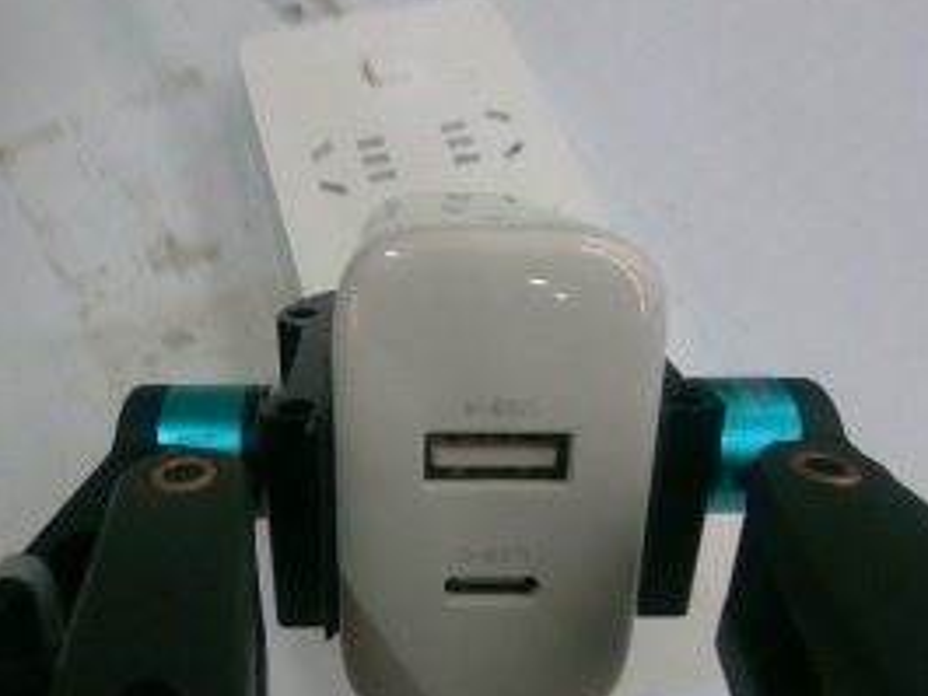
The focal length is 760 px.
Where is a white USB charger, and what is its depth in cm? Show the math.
Pixel: (499, 484)
Endpoints: (337, 459), (653, 459)
Span in pixels = 653 - 337 = 316 px
True span ≈ 3.4 cm
Depth = focal length * true span / span in pixels = 760 * 3.4 / 316 = 8.2 cm
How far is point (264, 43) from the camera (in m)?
0.238
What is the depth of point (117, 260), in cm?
23.7
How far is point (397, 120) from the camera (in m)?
0.225
